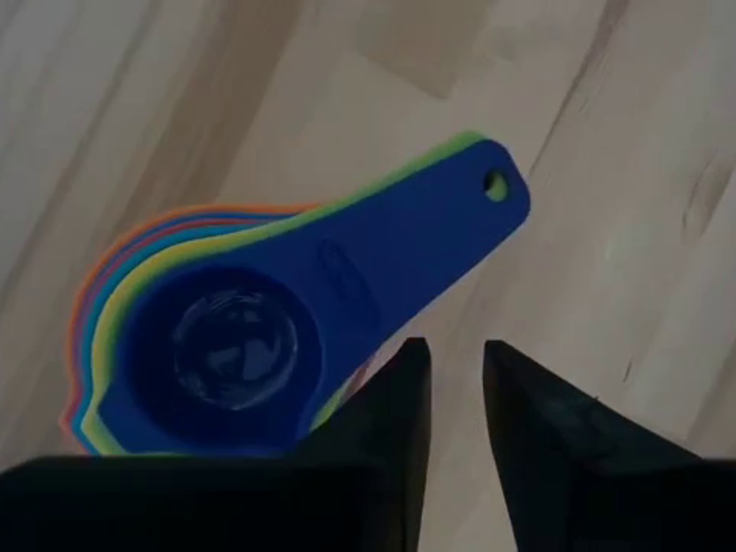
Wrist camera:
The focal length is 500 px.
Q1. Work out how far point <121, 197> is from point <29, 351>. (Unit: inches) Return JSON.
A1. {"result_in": 2.7}

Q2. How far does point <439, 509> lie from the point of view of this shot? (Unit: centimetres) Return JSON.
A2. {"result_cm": 21.7}

